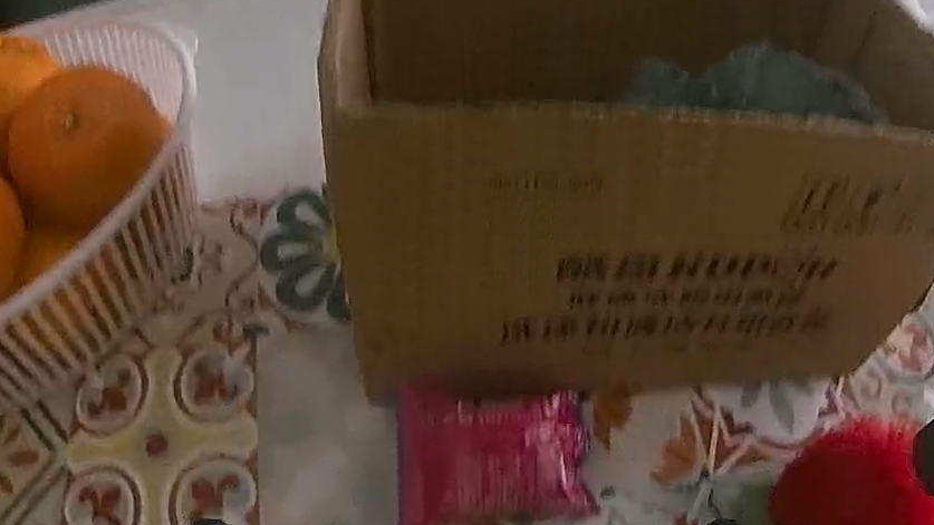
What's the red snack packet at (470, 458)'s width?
4.3 centimeters
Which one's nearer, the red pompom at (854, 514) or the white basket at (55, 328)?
the red pompom
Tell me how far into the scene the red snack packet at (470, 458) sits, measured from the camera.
25.2 centimeters
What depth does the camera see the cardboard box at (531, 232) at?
19.8 centimeters
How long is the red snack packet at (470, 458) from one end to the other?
7.1 centimeters
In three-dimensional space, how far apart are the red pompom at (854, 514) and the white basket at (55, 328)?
31.9 centimeters
